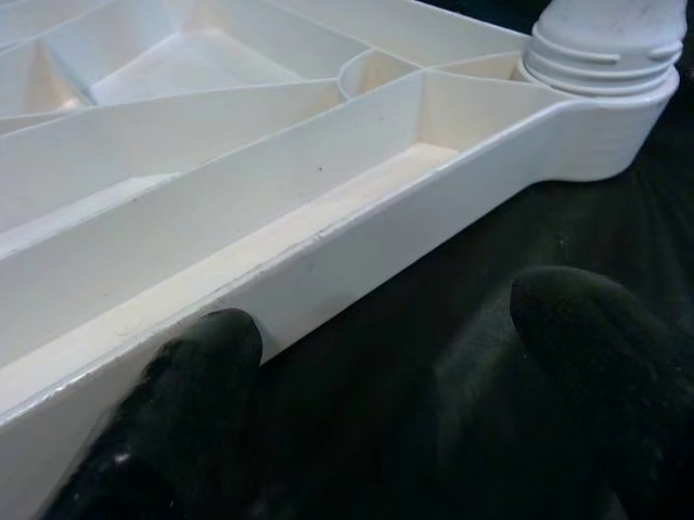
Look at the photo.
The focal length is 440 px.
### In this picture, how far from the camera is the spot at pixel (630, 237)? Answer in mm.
Approx. 164 mm.

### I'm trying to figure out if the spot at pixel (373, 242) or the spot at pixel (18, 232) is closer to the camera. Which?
The spot at pixel (373, 242).

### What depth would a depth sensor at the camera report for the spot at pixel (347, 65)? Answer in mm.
Approx. 204 mm.

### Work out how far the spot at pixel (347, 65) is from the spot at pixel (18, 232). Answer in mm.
Approx. 150 mm.

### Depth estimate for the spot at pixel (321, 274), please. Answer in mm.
Approx. 113 mm.

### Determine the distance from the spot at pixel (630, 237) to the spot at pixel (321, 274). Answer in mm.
Approx. 125 mm.

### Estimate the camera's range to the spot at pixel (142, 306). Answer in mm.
Approx. 137 mm.

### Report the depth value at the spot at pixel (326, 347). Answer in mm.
Approx. 130 mm.

